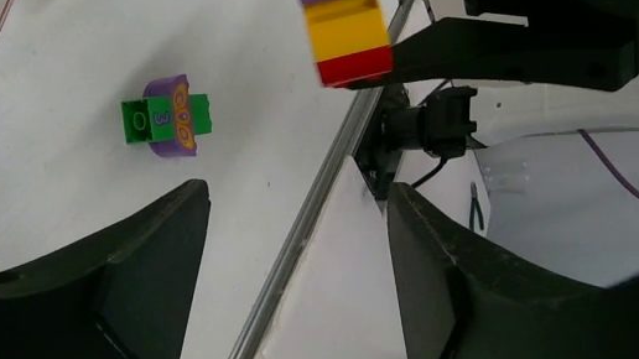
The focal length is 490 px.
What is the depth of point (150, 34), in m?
0.381
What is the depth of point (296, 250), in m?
0.528
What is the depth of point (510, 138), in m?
0.578
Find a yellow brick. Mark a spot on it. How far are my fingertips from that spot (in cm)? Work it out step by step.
Where the fingertips would meet: at (295, 192), depth ≈ 14.9 cm
Yellow brick: at (344, 26), depth ≈ 19.1 cm
Ahead = object depth − fingertip depth = 19.1 − 14.9 = 4.2 cm
Right of the fingertips ≈ 1.8 cm
Down from the fingertips ≈ -6.0 cm
Distance = √(ahead² + right² + down²) = √(4.2² + 1.8² + (-6.0)²) = 7.5 cm
